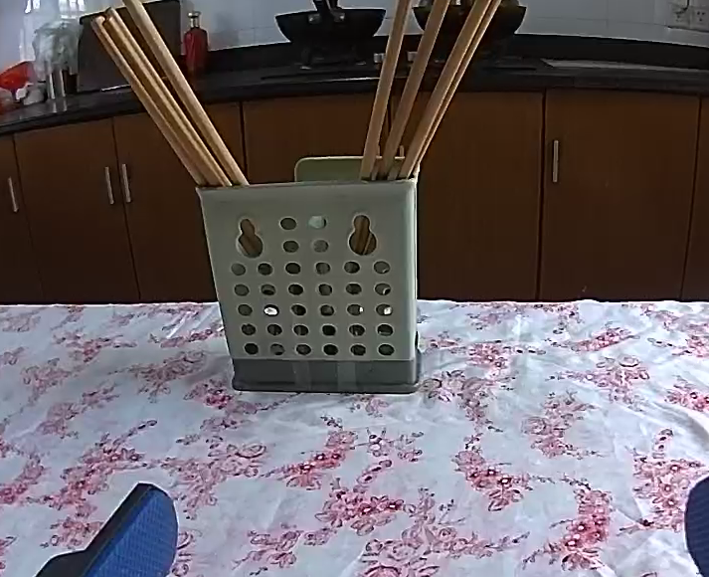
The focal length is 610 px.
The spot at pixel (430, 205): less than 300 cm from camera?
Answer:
yes
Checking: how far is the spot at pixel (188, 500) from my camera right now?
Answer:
~30.5 cm
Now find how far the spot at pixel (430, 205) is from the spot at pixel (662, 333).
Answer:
~109.2 cm
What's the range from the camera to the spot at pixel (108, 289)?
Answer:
~171.9 cm
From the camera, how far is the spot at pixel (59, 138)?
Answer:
~156.4 cm
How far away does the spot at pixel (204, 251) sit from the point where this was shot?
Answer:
~162.9 cm
